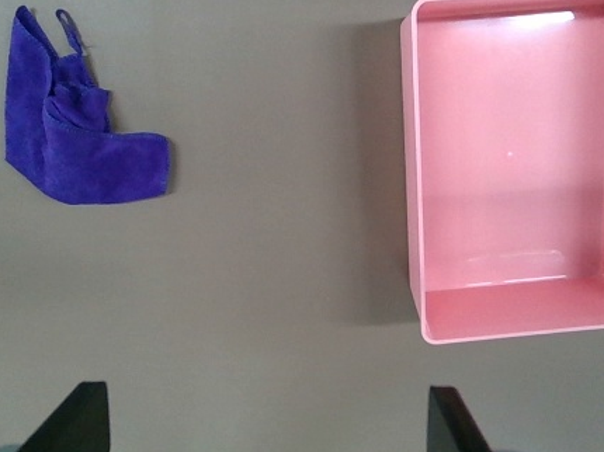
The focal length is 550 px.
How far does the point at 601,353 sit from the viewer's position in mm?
655

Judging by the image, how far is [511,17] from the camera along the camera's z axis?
53.5 centimetres

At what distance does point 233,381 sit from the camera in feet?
2.163

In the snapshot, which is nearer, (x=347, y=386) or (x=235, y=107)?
(x=235, y=107)

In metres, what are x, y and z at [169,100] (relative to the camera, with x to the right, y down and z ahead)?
(-0.137, -0.130, 0.557)

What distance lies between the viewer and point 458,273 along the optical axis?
2.025 feet

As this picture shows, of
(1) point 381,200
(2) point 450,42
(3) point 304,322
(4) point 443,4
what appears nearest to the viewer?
(4) point 443,4

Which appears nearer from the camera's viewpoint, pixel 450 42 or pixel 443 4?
pixel 443 4

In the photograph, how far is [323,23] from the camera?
53.6cm

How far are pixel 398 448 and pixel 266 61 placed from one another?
496mm

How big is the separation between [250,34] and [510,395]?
20.55 inches

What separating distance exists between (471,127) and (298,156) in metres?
0.186

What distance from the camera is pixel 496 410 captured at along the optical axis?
0.677 metres

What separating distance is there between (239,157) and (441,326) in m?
0.271

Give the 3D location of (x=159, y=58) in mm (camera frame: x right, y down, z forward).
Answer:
(-144, -170, 544)

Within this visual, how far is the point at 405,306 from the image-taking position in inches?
24.88

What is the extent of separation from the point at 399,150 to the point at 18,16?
0.404 m

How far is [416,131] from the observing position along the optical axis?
0.473 m

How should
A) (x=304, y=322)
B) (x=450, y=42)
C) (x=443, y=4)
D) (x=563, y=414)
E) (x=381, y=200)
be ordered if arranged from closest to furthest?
(x=443, y=4), (x=450, y=42), (x=381, y=200), (x=304, y=322), (x=563, y=414)

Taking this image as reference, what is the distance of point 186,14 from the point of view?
1.743 ft

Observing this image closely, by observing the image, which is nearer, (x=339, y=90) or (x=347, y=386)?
(x=339, y=90)

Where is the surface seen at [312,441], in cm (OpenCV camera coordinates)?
(1.3, 26.7, 68.7)

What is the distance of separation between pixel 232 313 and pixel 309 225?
0.453ft
